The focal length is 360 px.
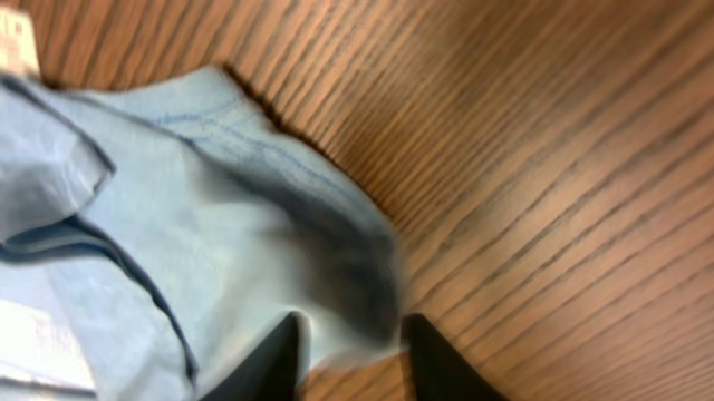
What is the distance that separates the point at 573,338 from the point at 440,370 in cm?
10.8

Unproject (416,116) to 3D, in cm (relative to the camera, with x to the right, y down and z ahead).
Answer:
(2.0, -2.7, 11.6)

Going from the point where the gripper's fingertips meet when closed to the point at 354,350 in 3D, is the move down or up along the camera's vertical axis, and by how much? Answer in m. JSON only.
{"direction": "down", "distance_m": 0.033}

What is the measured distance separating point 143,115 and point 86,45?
28 mm

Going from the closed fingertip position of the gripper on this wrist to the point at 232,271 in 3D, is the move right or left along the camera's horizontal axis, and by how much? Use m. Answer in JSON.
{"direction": "left", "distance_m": 0.052}

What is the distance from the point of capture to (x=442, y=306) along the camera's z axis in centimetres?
14.9

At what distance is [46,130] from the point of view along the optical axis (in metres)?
0.139

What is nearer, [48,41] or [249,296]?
[48,41]

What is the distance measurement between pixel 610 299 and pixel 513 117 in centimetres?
8.2

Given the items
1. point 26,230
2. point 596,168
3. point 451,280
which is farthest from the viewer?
point 26,230

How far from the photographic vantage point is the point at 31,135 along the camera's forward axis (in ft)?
0.464

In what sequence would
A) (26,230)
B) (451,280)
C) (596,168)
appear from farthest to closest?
1. (26,230)
2. (451,280)
3. (596,168)

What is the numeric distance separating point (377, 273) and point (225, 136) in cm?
7.8

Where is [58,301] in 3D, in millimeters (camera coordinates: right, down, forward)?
(-155, 54, 188)

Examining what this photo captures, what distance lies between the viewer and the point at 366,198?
13.2cm

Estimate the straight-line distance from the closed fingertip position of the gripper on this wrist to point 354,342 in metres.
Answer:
0.070

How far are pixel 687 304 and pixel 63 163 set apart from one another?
0.806 ft

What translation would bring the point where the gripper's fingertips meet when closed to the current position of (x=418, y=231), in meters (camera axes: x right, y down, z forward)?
(0.024, -0.023, 0.040)

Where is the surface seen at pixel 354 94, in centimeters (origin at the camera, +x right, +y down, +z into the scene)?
(0.0, -3.4, 11.6)

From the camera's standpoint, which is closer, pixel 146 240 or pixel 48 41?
pixel 48 41

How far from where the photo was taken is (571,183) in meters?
0.118

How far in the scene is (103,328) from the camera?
0.193 meters

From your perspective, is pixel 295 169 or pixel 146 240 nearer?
pixel 295 169

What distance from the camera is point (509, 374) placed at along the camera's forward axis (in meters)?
0.161

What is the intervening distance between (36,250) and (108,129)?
8.6 centimetres

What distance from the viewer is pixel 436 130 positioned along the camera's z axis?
0.385 feet

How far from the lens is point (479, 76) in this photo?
10.8 centimetres
